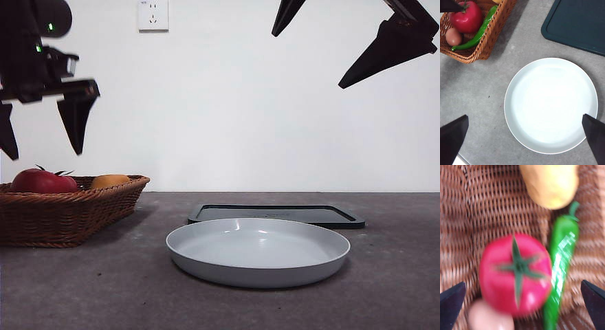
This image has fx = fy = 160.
Is the green pepper at x=561, y=264 right of the gripper or left of it? Tell me briefly. My answer: right.
Guess how far the green pepper at x=561, y=264 is from the lens. Tell me briefly. That's 194 millimeters.
does the tomato at x=514, y=273 fall within 40 millimeters of gripper tips
Reply YES or NO. YES
